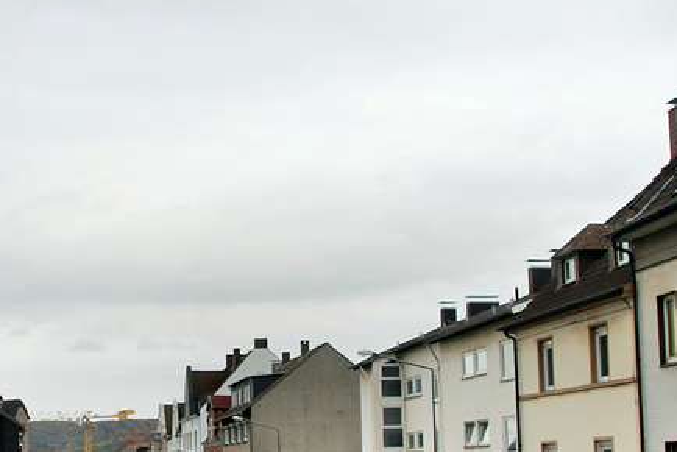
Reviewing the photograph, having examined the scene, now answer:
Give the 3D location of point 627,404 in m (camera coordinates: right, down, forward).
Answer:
(6.93, 4.31, 29.19)

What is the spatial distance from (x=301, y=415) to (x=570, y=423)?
41.7 m

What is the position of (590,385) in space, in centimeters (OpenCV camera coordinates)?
(642, 411, 3108)

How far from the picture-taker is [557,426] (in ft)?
108

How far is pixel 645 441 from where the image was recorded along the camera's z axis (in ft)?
92.7

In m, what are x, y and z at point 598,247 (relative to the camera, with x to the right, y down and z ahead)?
(7.39, 0.64, 35.06)

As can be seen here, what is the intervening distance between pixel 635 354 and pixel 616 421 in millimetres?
1872

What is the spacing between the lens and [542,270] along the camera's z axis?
42537 millimetres

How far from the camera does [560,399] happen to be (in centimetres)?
3287

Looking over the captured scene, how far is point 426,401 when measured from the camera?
48207 millimetres

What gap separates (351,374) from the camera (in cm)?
7490

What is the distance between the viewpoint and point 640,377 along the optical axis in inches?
1127

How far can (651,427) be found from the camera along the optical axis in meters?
28.0

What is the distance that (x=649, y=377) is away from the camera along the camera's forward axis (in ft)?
92.6
